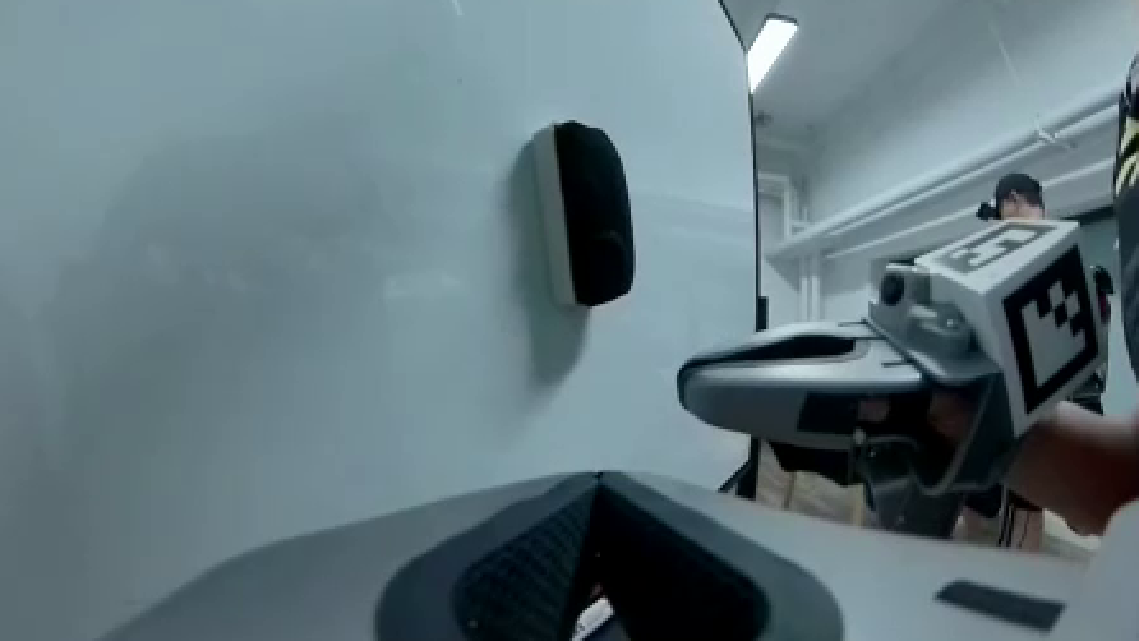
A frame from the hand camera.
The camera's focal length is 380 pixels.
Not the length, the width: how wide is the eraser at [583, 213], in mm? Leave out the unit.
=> 50
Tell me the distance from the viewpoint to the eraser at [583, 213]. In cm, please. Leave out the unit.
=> 20.3
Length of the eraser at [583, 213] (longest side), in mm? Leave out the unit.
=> 104
